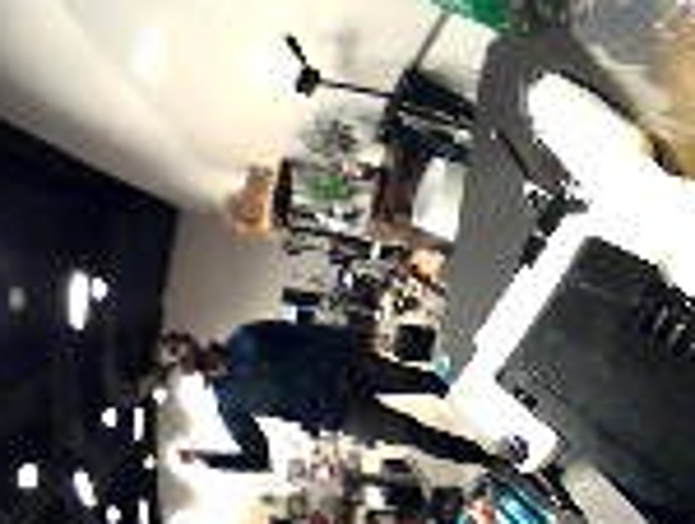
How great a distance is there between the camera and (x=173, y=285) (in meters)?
5.681

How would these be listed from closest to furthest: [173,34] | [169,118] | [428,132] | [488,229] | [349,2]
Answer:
[488,229] < [349,2] < [173,34] < [428,132] < [169,118]

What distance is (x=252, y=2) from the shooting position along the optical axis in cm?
94.3

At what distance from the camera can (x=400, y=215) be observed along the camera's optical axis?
155.7 centimetres

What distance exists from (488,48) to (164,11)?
3.522ft

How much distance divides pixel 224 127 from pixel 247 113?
34.0 centimetres

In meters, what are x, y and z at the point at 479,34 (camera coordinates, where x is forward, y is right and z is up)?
(0.862, 0.351, 0.657)

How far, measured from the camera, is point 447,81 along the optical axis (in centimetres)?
114.6

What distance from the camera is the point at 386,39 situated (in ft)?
3.306

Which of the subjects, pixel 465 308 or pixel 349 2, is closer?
pixel 465 308

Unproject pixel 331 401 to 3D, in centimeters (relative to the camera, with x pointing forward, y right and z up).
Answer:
(159.2, -8.9, -64.5)

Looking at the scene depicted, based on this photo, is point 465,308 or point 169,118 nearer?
point 465,308

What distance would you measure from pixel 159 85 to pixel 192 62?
1.214 feet

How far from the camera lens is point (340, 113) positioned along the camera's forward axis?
1.601 meters

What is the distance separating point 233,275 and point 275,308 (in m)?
0.852

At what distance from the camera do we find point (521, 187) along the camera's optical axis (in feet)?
1.870

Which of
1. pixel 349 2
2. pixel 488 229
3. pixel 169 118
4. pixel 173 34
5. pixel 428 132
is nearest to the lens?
pixel 488 229

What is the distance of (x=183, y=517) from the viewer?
4601 millimetres

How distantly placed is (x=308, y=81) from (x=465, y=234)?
790 mm

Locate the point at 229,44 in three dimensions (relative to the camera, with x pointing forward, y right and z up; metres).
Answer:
(1.189, -0.462, 0.804)

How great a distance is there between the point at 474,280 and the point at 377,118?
3.718ft

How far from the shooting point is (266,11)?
98.0cm

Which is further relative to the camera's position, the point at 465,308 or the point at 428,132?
the point at 428,132
